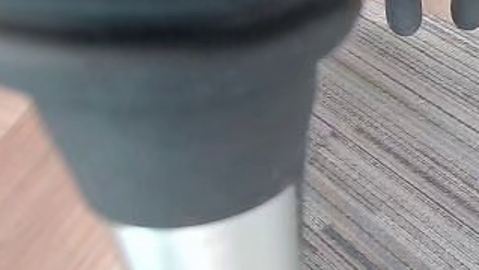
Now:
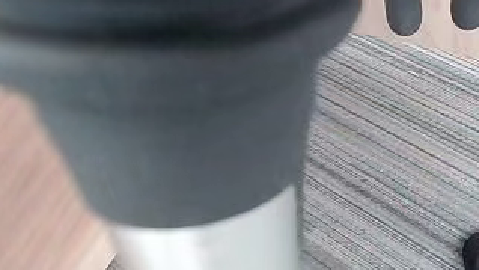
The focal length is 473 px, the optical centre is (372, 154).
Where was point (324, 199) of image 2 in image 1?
[390, 183]
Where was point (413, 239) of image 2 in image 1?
out of view
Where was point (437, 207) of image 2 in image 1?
out of view
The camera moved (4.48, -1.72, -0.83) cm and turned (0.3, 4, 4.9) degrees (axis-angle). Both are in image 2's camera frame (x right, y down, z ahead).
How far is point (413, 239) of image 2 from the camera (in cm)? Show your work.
Same point in image 1: out of view, so can't triangulate
Depth ≈ 57.2 cm
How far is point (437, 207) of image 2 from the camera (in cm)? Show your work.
Same point in image 1: out of view, so can't triangulate
Depth ≈ 57.8 cm
